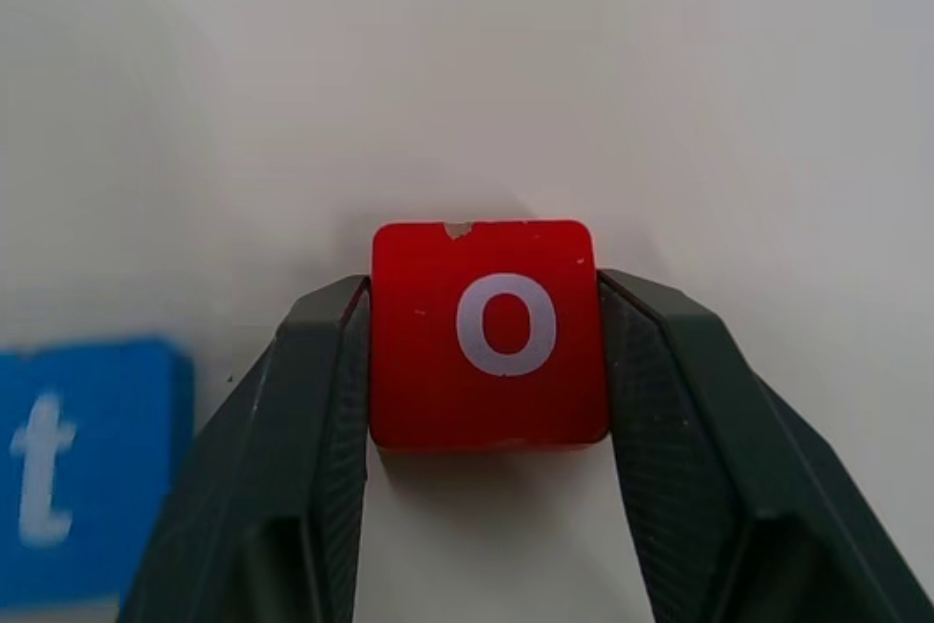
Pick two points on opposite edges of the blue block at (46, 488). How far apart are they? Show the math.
True span ≈ 3.2 cm
Edges: (46, 351), (46, 602)
Span in the image = 602 - 351 = 251 px
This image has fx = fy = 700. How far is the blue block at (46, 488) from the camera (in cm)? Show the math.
Depth = focal length * true span / span in the image = 700 * 3.2 / 251 = 8.9 cm
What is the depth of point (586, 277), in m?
0.097
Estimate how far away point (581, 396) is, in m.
0.092
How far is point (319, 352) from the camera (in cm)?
7.2
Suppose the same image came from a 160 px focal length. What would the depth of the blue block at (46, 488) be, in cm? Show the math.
Depth = focal length * true span / span in the image = 160 * 3.2 / 251 = 2.0 cm
